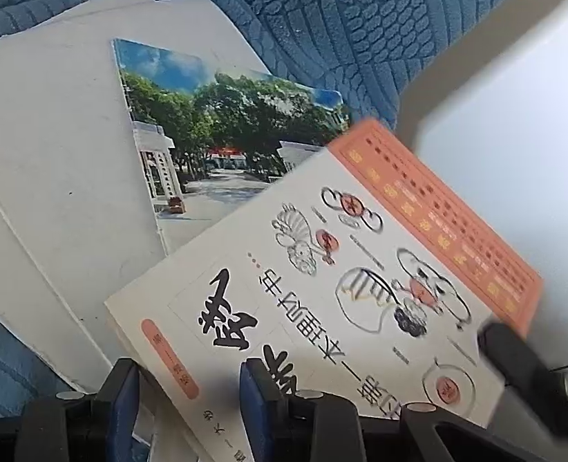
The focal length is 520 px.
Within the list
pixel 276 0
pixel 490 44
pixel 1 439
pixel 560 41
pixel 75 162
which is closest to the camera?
pixel 1 439

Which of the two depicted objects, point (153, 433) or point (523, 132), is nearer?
point (153, 433)

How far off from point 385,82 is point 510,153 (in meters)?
0.128

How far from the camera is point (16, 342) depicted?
14.0 centimetres

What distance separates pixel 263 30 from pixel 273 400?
0.250 m

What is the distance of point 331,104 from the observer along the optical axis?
0.323 m

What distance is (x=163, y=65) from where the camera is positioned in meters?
0.235

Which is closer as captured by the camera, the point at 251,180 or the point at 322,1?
the point at 251,180

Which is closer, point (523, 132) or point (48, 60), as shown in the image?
point (48, 60)

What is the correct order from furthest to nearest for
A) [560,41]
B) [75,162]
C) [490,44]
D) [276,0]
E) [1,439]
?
[490,44] > [560,41] > [276,0] > [75,162] > [1,439]

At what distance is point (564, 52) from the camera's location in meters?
0.366

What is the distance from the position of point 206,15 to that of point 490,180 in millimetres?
272

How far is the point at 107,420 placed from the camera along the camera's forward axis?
0.298 feet

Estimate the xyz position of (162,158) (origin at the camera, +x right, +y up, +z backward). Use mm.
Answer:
(-50, 31, -210)

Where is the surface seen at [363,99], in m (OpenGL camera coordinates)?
(0.061, 0.097, -0.372)

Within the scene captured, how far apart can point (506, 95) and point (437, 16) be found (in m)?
0.124

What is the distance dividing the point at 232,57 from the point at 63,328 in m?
0.181

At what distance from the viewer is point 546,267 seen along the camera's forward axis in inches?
14.73

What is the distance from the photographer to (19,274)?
150 mm

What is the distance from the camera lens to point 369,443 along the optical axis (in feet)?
0.304

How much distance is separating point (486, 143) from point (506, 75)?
0.063 m

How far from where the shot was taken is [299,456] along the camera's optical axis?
0.099m

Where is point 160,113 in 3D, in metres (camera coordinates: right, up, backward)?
(-0.053, 0.053, -0.220)
